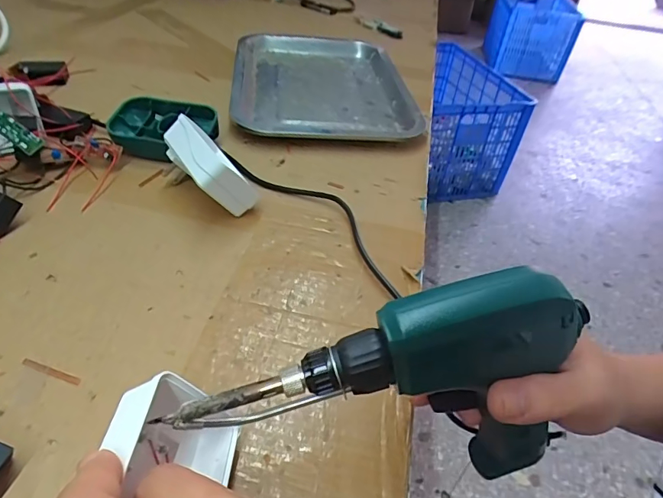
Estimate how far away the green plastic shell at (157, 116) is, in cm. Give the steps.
Edges: (106, 122), (217, 137)
Actual size ≈ 10.4 cm
Size in pixels = √((217 − 106)² + (137 − 122)²) = 112 px
Focal length ≈ 450 px
Distance = focal length × actual size ÷ size in pixels = 450 × 10.4 ÷ 112 = 41.8 cm
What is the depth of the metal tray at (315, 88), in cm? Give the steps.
Edges: (229, 111), (426, 121)
Actual size ≈ 24.8 cm
Size in pixels = √((426 − 229)² + (121 − 111)²) = 197 px
Distance = focal length × actual size ÷ size in pixels = 450 × 24.8 ÷ 197 = 56.6 cm
